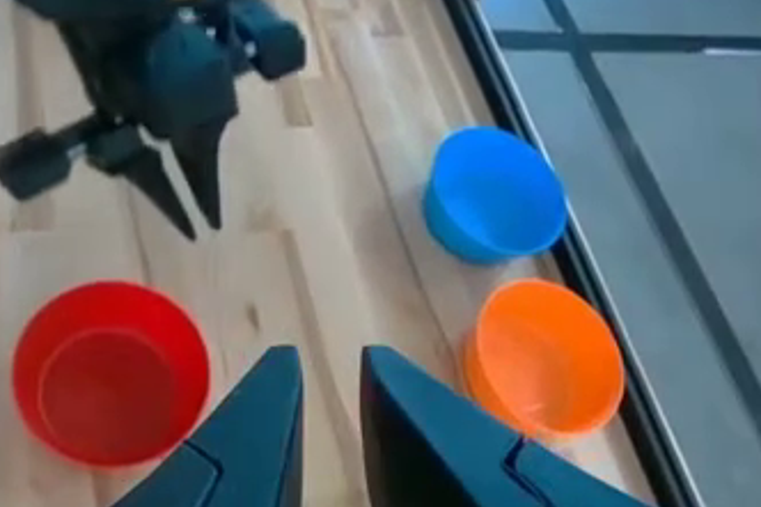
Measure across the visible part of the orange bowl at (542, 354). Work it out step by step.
Physical span: about 11.2 cm
Edges: (477, 328), (619, 398)
Span in pixels = sqrt((619 - 477)^2 + (398 - 328)^2) = 158 px
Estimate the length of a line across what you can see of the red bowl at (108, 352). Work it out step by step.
Physical span: about 11.5 cm
Edges: (110, 283), (110, 466)
Span in pixels = 466 - 283 = 183 px
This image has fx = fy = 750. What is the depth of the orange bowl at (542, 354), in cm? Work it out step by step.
Depth = focal length * physical span / span in pixels = 750 * 11.2 / 158 = 53.2 cm
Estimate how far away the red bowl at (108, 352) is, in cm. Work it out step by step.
Depth = focal length * physical span / span in pixels = 750 * 11.5 / 183 = 47.1 cm
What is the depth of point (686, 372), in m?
1.760
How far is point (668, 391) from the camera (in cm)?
172.0
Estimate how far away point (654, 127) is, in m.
2.148
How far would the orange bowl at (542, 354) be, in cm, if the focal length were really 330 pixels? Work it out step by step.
Depth = focal length * physical span / span in pixels = 330 * 11.2 / 158 = 23.4 cm
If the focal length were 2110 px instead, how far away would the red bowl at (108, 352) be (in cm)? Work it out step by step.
Depth = focal length * physical span / span in pixels = 2110 * 11.5 / 183 = 132.6 cm
